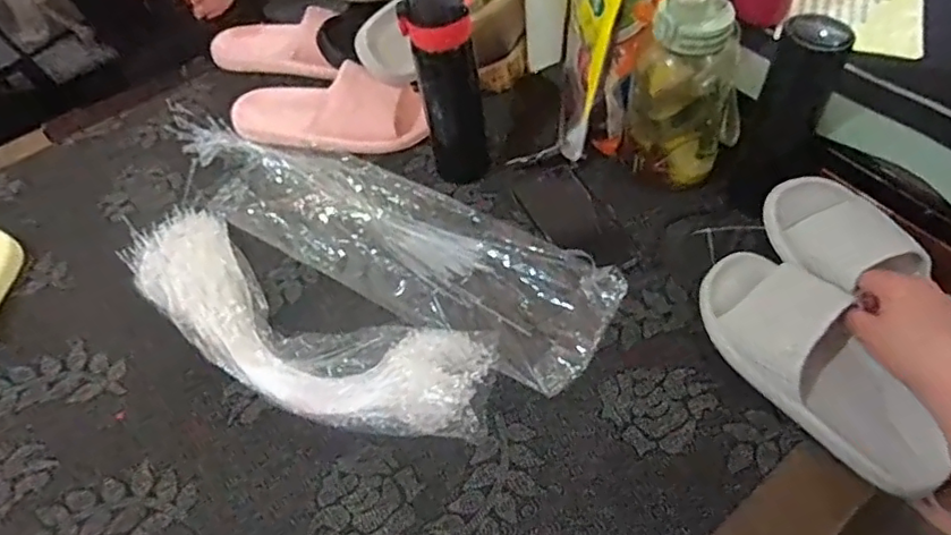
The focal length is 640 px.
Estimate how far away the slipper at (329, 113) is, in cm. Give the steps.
Opposite edges: (231, 106), (428, 124)
True size parallel to the image plane ~ 24.6 cm
Size in the image = sqrt((428 - 231)**2 + (124 - 106)**2) = 198 px
Distance from the camera = focal length * true size / size in the image = 640 * 24.6 / 198 = 79.5 cm
